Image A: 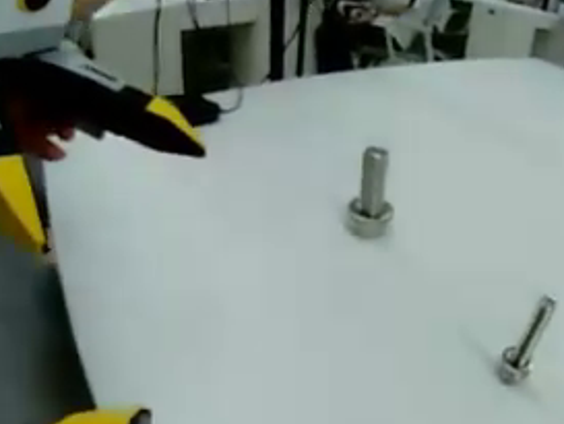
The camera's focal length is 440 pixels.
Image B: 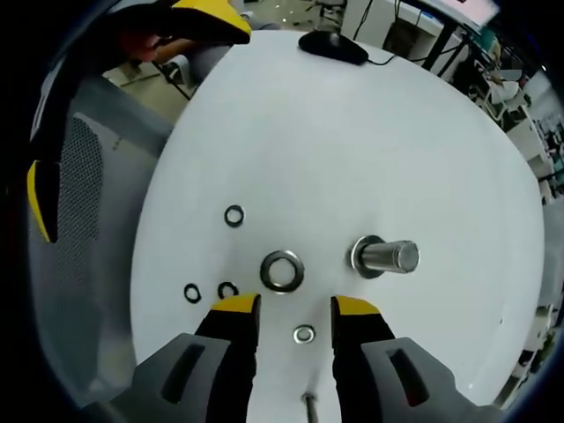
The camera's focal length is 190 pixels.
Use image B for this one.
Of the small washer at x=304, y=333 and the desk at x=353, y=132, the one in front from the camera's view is the small washer.
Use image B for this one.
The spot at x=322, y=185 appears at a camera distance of 6.4 inches.
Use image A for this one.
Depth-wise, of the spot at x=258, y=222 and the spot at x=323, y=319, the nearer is the spot at x=323, y=319.
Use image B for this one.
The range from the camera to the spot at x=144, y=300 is 5.5 inches.
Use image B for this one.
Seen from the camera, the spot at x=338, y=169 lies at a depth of 6.5 inches.
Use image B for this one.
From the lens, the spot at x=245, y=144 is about 6.8 inches away.
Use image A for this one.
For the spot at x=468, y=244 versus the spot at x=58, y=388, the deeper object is the spot at x=468, y=244.
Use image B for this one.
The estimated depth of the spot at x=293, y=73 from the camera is 7.7 inches.
